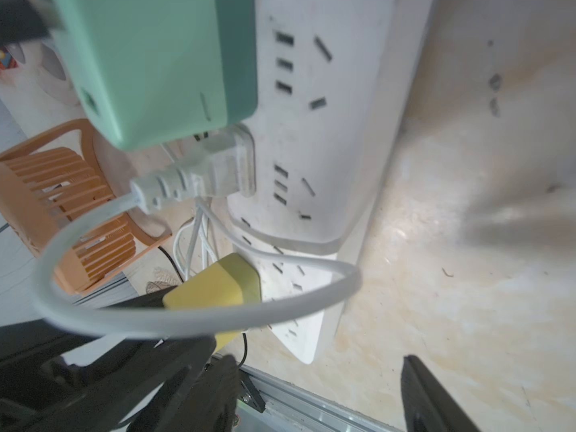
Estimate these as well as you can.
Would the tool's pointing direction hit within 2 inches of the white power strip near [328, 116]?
no
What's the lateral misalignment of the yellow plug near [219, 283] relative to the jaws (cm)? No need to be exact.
5 centimetres left
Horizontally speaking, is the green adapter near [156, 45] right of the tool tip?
no
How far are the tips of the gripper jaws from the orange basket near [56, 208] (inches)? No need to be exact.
~10 inches
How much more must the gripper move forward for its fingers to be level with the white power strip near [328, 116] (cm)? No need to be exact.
~2 centimetres
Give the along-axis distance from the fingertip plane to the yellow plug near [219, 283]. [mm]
~46 millimetres
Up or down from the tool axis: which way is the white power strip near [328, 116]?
up
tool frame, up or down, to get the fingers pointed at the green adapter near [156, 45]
up
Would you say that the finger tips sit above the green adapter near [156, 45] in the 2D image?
no
